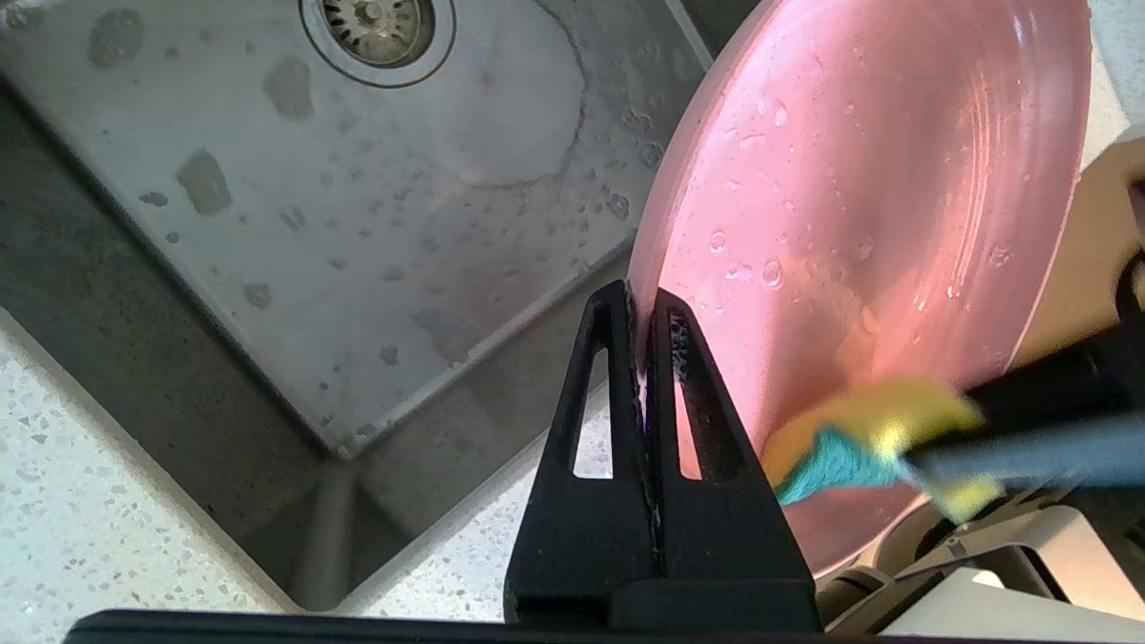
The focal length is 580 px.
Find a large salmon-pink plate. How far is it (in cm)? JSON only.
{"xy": [856, 208], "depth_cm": 19.3}
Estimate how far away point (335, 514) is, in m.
0.363
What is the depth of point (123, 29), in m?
0.407
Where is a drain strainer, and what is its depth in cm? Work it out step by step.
Pixel: (383, 38)
Opposite edges: (313, 43), (451, 43)
Size in the image = 451 - 313 = 138 px
Actual size ~ 10.6 cm
Distance from the camera = focal length * actual size / size in the image = 580 * 10.6 / 138 = 44.6 cm
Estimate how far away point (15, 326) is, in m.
0.228
